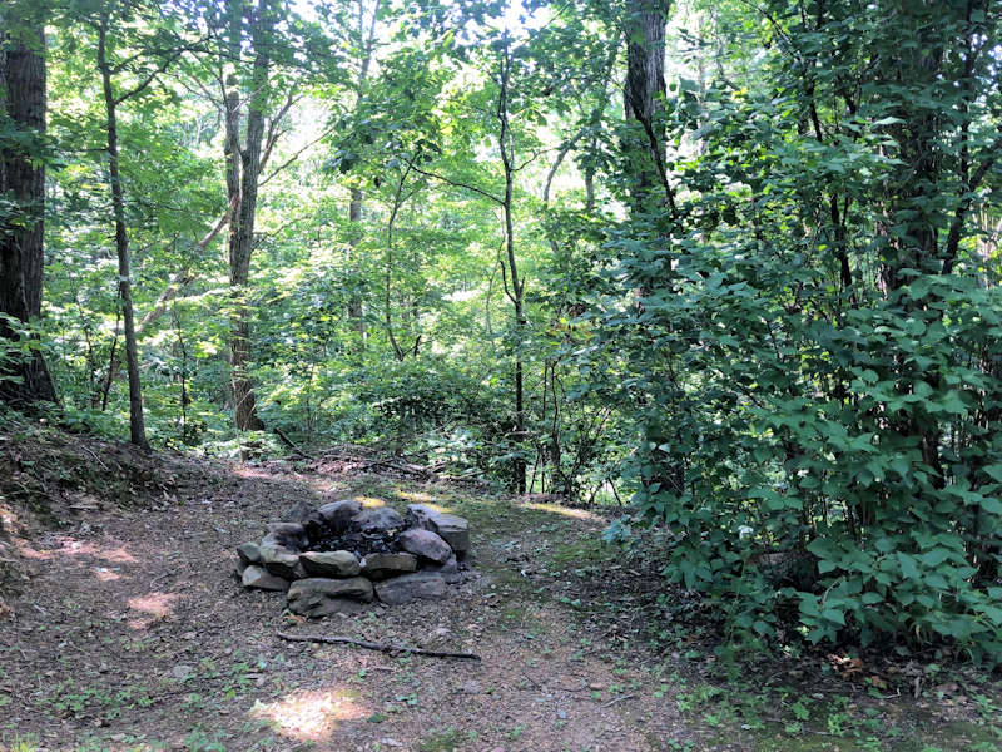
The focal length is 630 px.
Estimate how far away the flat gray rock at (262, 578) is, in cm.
438.7
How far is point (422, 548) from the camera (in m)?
4.656
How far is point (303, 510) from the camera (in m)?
4.945
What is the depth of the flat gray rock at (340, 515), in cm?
501.6
